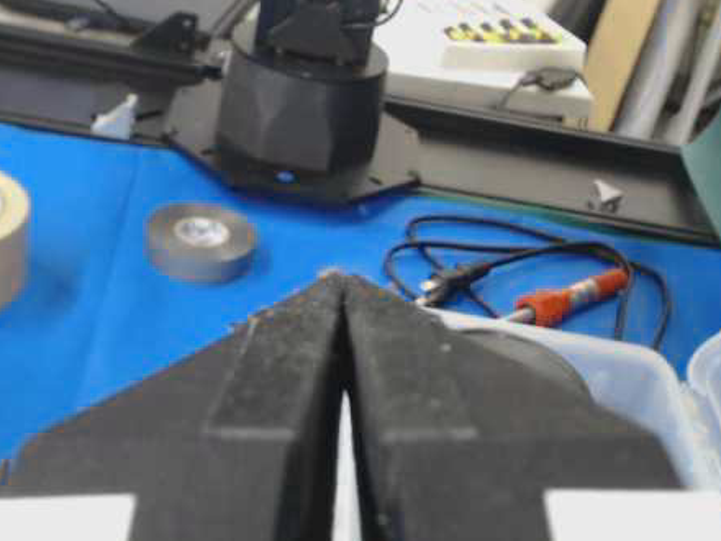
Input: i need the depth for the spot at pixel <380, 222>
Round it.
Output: 30 inches
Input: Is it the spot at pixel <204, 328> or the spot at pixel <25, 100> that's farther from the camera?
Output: the spot at pixel <25, 100>
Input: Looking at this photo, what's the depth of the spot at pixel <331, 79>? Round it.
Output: 29 inches
